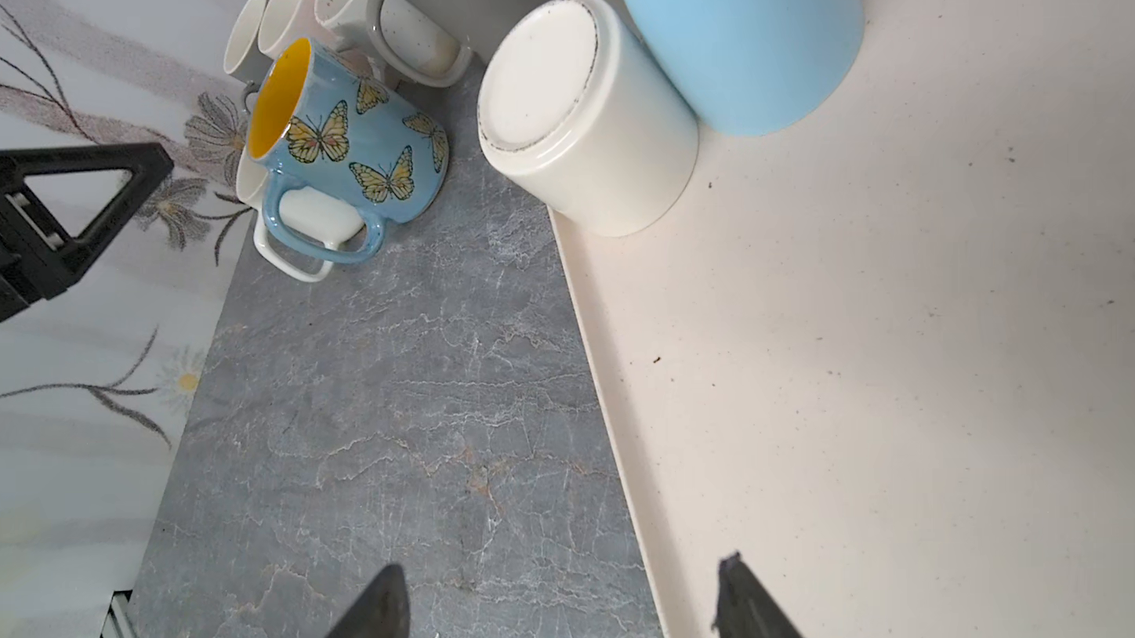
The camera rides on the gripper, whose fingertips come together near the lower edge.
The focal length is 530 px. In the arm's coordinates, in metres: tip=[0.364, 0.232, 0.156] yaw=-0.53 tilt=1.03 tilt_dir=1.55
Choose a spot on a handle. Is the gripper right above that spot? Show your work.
Handle: at (413, 74)
Spot straight below the gripper: (796, 565)
Gap right in the image ≈ -0.182 m
Gap up in the image ≈ 0.273 m
Image right, in the arm's axes = (cos(yaw), sin(yaw)) = (cos(-0.53), sin(-0.53)) = (0.863, -0.506)
Image up, in the arm's axes = (-sin(yaw), cos(yaw)) = (0.506, 0.863)
Move = gap right · image right + gap up · image up = -0.182 · (0.863, -0.506) + 0.273 · (0.506, 0.863) = (-0.019, 0.328) m
Target = tip + move = (0.364, 0.232) + (-0.019, 0.328) = (0.345, 0.560) m
Distance to move = √((-0.019)² + 0.328²) = 0.329 m
Lined up (within 0.02 m)? 0.329 ≥ 0.02, so no
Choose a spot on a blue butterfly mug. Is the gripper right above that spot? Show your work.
Blue butterfly mug: at (340, 136)
Spot straight below the gripper: (796, 565)
Gap right in the image ≈ -0.221 m
Gap up in the image ≈ 0.231 m
Image right, in the arm's axes = (cos(yaw), sin(yaw)) = (cos(-0.53), sin(-0.53)) = (0.863, -0.506)
Image up, in the arm's axes = (-sin(yaw), cos(yaw)) = (0.506, 0.863)
Move = gap right · image right + gap up · image up = -0.221 · (0.863, -0.506) + 0.231 · (0.506, 0.863) = (-0.074, 0.311) m
Target = tip + move = (0.364, 0.232) + (-0.074, 0.311) = (0.290, 0.543) m
Distance to move = √((-0.074)² + 0.311²) = 0.320 m
Lined up (within 0.02 m)? 0.320 ≥ 0.02, so no
